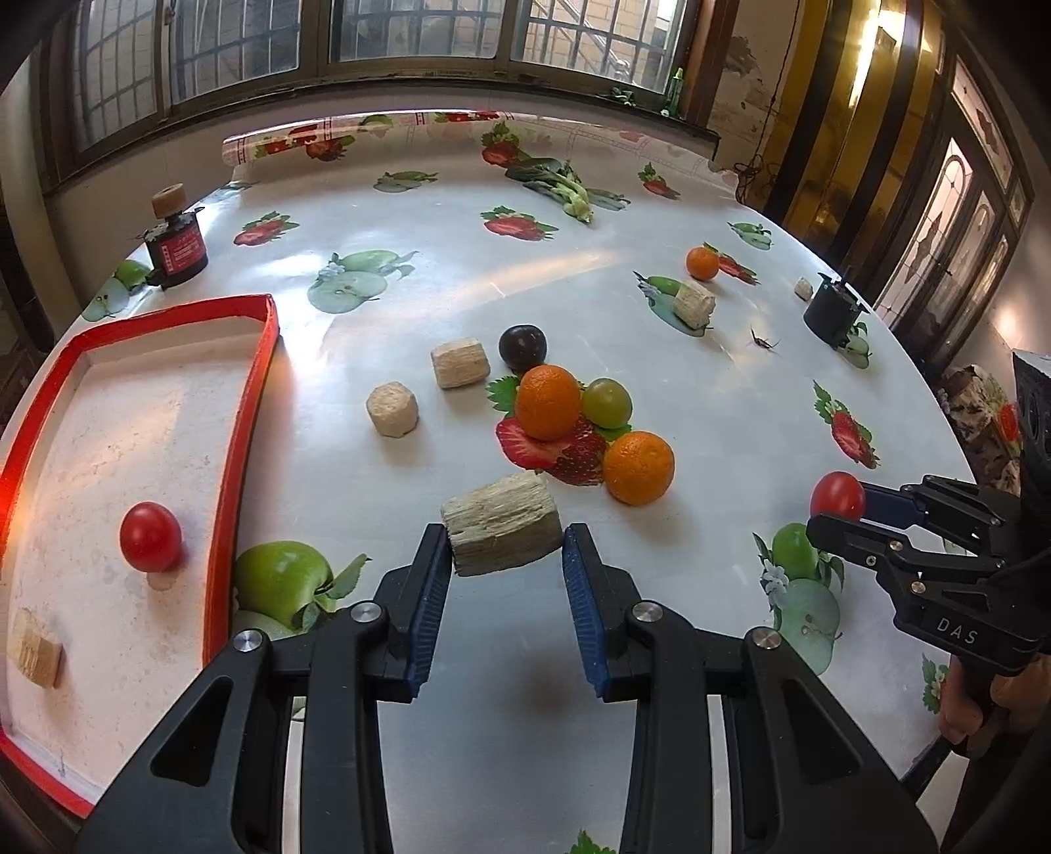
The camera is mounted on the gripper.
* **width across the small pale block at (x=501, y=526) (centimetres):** 3
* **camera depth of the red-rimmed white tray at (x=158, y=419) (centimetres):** 18
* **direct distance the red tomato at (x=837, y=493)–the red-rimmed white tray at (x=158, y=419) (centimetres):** 37
